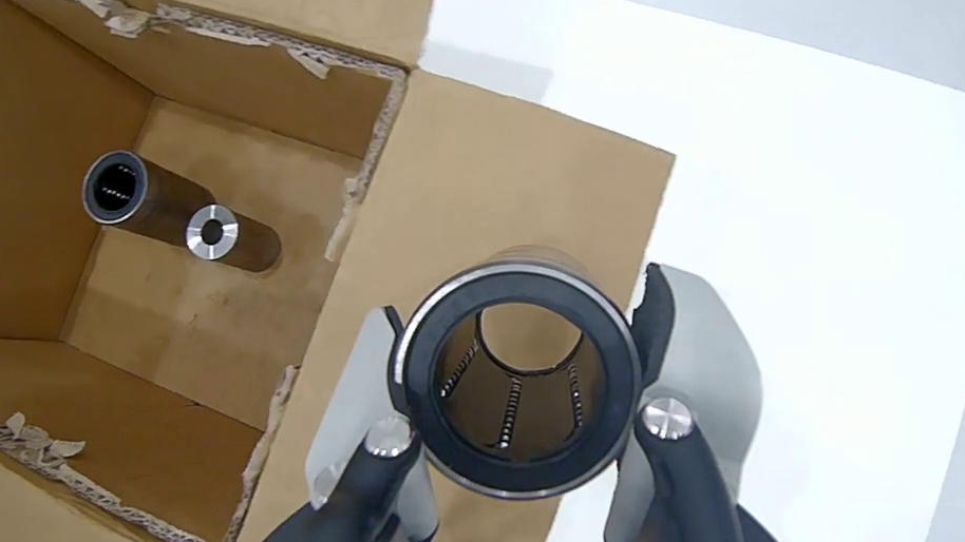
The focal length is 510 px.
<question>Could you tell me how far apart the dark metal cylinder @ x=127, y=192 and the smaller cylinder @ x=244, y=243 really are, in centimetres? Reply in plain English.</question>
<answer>The actual distance between the dark metal cylinder @ x=127, y=192 and the smaller cylinder @ x=244, y=243 is close to 10.0 cm.</answer>
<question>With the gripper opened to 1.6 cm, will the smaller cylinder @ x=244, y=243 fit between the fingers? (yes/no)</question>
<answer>no</answer>
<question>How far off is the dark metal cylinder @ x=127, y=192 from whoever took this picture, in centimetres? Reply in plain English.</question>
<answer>In camera coordinates, the dark metal cylinder @ x=127, y=192 has a depth of 35.1 cm.</answer>
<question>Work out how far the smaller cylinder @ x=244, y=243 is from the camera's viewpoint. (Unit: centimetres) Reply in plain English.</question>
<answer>The camera sees the smaller cylinder @ x=244, y=243 at a depth of 34.2 cm.</answer>
